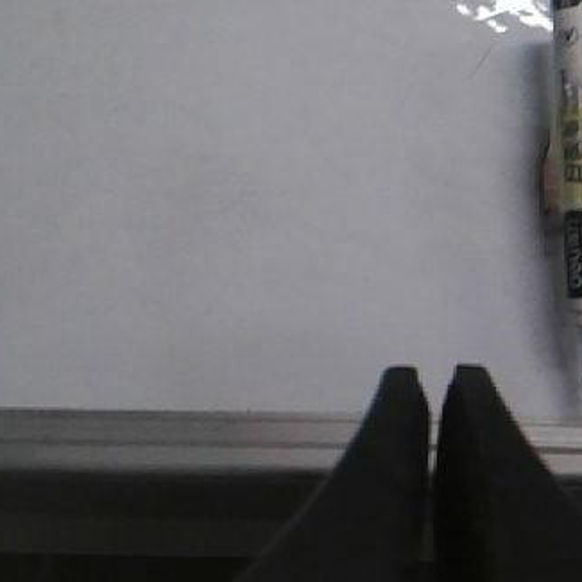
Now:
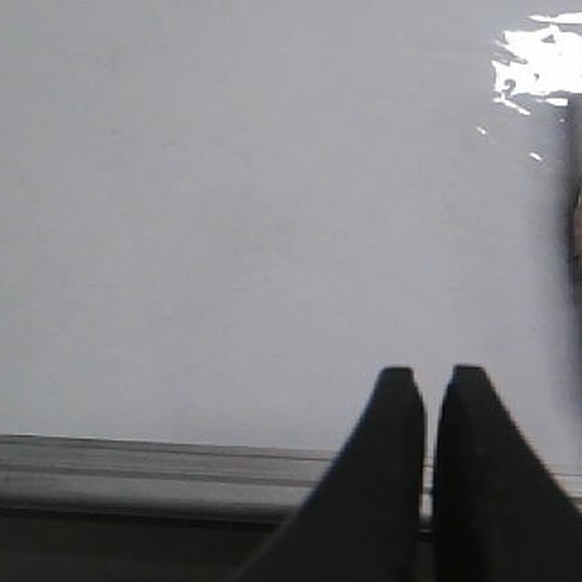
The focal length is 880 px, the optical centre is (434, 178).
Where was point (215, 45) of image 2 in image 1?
[169, 2]
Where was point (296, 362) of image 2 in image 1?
[267, 326]
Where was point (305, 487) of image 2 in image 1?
[280, 450]
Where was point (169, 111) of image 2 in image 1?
[124, 74]
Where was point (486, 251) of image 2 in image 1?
[455, 206]
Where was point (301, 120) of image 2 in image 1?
[262, 78]
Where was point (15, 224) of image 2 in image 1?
out of view
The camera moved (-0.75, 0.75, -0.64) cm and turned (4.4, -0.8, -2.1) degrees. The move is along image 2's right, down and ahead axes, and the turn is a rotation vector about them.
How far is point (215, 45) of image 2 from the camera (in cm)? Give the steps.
Same point in image 1: (169, 2)
Lens distortion: small
Without the rotation = (169, 2) rotated by (-4.4, 0.8, 2.1) degrees = (191, 63)
Shift in x = 191 - 215 = -24 px
Pixels from centre = 191 - 434 = -243 px
Depth = (focal length * move right - pixels from centre * move ahead) / shift = (880 * (-0.75) - (-243) * (-0.64)) / (-24) = (-660 - 155.52) / (-24) = -815.52 / (-24) = 34.0 cm
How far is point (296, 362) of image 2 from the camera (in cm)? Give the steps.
Same point in image 1: (267, 326)
Lens distortion: small
Without the rotation = (267, 326) rotated by (-4.4, 0.8, 2.1) degrees = (271, 390)
Shift in y = 390 - 362 = 28 px
Pixels from centre = 390 - 178 = 212 px
Depth = (focal length * move down - pixels from centre * move ahead) / shift = (880 * 0.75 - 212 * (-0.64)) / 28 = (660 - (-135.68)) / 28 = 795.68 / 28 = 28.4 cm
